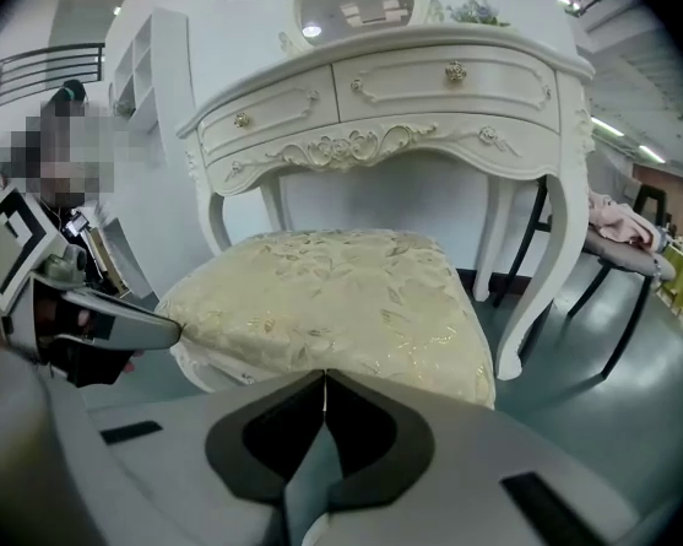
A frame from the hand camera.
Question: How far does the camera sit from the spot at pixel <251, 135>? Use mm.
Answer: 322 millimeters

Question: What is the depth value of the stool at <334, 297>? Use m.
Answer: 0.140 meters

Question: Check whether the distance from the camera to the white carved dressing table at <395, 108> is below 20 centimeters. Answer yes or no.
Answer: no

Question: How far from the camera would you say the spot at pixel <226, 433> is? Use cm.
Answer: 4.0 centimeters

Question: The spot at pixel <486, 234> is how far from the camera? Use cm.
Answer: 68.7 centimeters

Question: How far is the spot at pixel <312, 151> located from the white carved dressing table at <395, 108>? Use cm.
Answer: 17.5 centimeters

